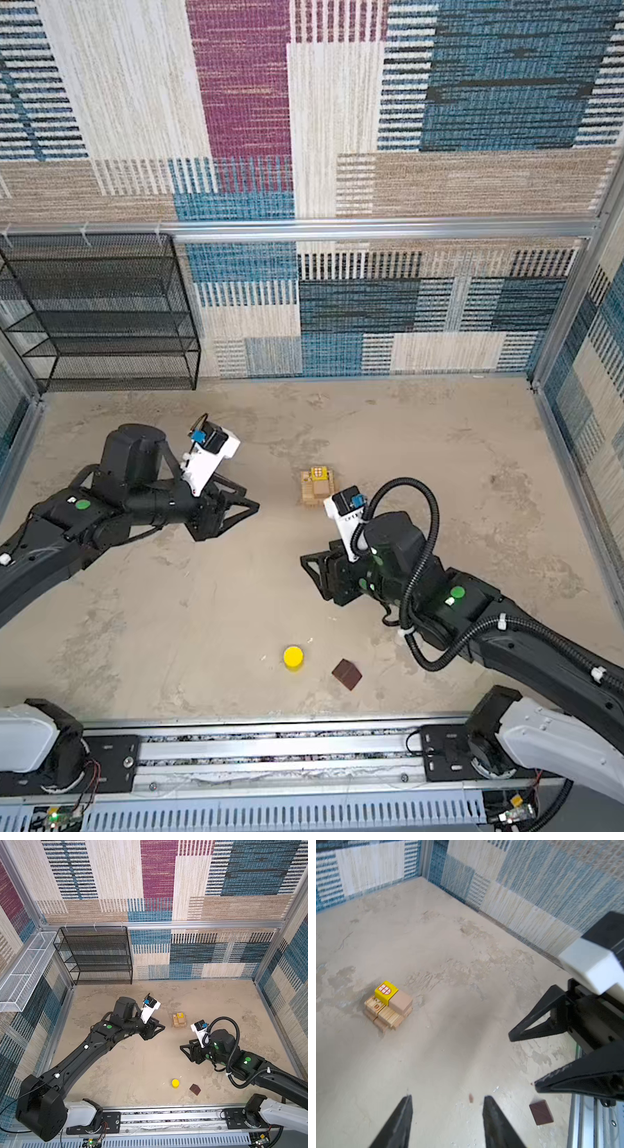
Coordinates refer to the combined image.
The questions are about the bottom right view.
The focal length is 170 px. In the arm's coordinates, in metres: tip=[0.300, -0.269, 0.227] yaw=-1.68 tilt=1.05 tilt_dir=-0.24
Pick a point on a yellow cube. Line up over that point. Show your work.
Yellow cube: at (386, 992)
Where the gripper would land: (416, 1102)
Gap right in the image ≈ -0.069 m
Gap up in the image ≈ 0.150 m
Image right, in the arm's axes = (cos(yaw), sin(yaw)) = (cos(-1.68), sin(-1.68)) = (-0.109, -0.994)
Image up, in the arm's axes = (-sin(yaw), cos(yaw)) = (0.994, -0.109)
Move = gap right * image right + gap up * image up = -0.069 * (-0.109, -0.994) + 0.150 * (0.994, -0.109) = (0.157, 0.052) m
New position = tip + move = (0.300, -0.269) + (0.157, 0.052) = (0.457, -0.217) m
Distance to move = sqrt(0.157^2 + 0.052^2) = 0.165 m
Lined up already (within 0.02 m)? 0.165 >= 0.02, so no
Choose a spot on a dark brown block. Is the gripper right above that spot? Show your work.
Dark brown block: at (541, 1112)
Where the gripper would land: (416, 1102)
Gap right in the image ≈ 0.221 m
Gap up in the image ≈ -0.016 m
Image right, in the arm's axes = (cos(yaw), sin(yaw)) = (cos(-1.68), sin(-1.68)) = (-0.109, -0.994)
Image up, in the arm's axes = (-sin(yaw), cos(yaw)) = (0.994, -0.109)
Move = gap right * image right + gap up * image up = 0.221 * (-0.109, -0.994) + (-0.016) * (0.994, -0.109) = (-0.040, -0.218) m
New position = tip + move = (0.300, -0.269) + (-0.040, -0.218) = (0.260, -0.487) m
Distance to move = sqrt((-0.040)^2 + (-0.218)^2) = 0.222 m
Lined up (within 0.02 m)? 0.222 >= 0.02, so no
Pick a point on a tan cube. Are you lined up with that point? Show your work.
Tan cube: at (401, 1003)
Where the gripper would land: (416, 1102)
Gap right in the image ≈ -0.042 m
Gap up in the image ≈ 0.134 m
Image right, in the arm's axes = (cos(yaw), sin(yaw)) = (cos(-1.68), sin(-1.68)) = (-0.109, -0.994)
Image up, in the arm's axes = (-sin(yaw), cos(yaw)) = (0.994, -0.109)
Move = gap right * image right + gap up * image up = -0.042 * (-0.109, -0.994) + 0.134 * (0.994, -0.109) = (0.138, 0.027) m
New position = tip + move = (0.300, -0.269) + (0.138, 0.027) = (0.438, -0.242) m
Distance to move = sqrt(0.138^2 + 0.027^2) = 0.141 m
Lined up (within 0.02 m)? 0.141 >= 0.02, so no
